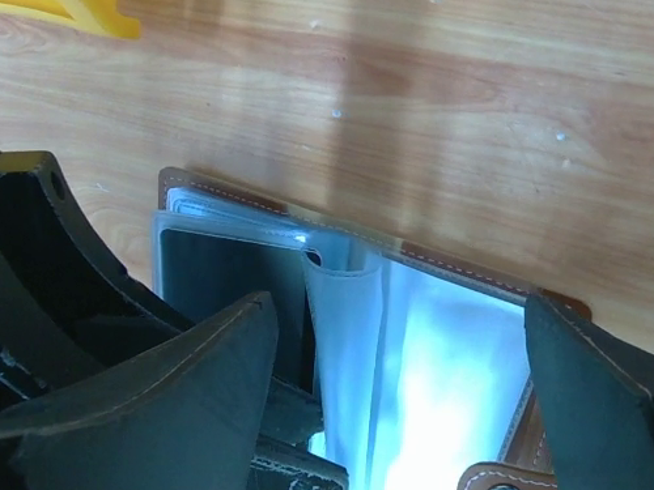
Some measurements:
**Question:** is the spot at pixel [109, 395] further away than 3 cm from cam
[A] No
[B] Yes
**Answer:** B

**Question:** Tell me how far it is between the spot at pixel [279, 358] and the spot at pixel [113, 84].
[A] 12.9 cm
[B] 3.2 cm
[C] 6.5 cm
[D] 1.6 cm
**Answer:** A

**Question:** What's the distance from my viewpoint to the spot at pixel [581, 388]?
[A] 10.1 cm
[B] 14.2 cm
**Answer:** A

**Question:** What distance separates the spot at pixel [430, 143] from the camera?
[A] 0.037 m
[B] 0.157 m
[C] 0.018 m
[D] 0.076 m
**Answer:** B

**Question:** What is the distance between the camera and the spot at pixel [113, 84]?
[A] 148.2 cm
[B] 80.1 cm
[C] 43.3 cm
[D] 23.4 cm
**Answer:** D

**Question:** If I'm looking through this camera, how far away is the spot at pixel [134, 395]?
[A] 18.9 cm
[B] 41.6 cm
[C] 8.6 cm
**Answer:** C

